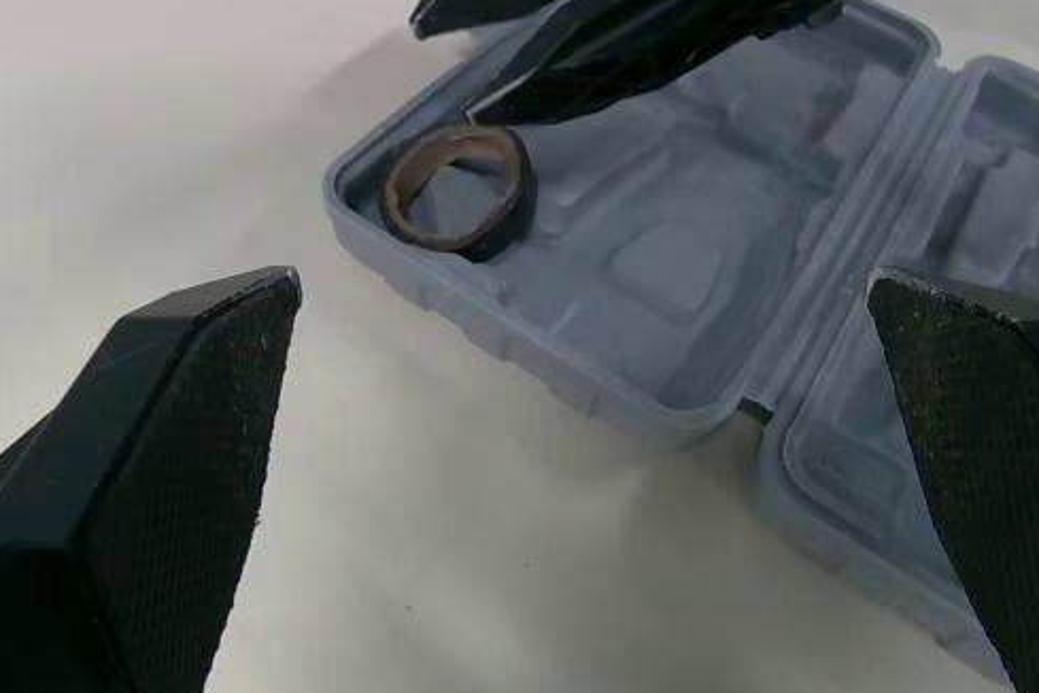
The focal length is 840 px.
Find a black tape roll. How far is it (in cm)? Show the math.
Pixel: (443, 147)
Endpoints: (394, 169), (535, 208)
Apparent size = √((535 − 394)² + (208 − 169)²) = 146 px
Actual size ≈ 4.1 cm
Distance = focal length × actual size ÷ apparent size = 840 × 4.1 ÷ 146 = 23.6 cm
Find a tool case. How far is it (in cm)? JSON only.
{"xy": [721, 211], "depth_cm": 24.5}
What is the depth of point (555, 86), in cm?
17.7
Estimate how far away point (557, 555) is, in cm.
18.4
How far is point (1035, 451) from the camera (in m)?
0.070
